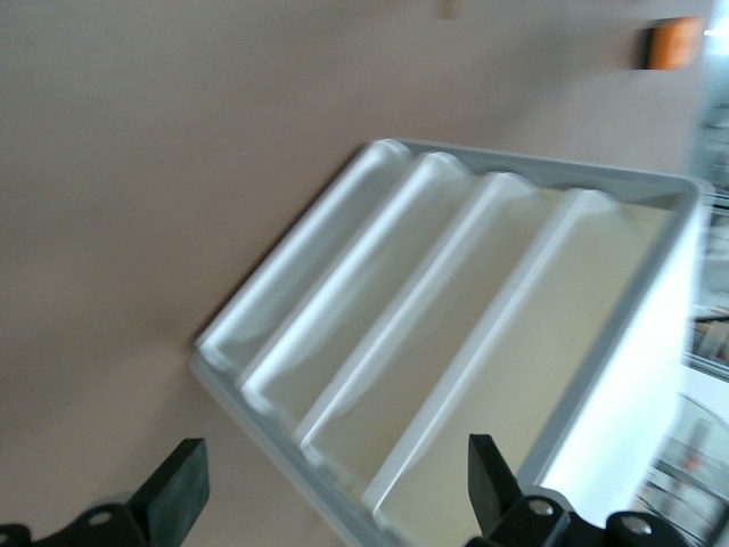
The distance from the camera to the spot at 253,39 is 332 mm.
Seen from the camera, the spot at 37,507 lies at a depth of 332 mm.
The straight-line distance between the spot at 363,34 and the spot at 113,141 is 235 mm.
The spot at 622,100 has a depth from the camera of 816 mm.
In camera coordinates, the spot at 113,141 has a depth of 291 mm.
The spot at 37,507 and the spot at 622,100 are 1007 mm apart.
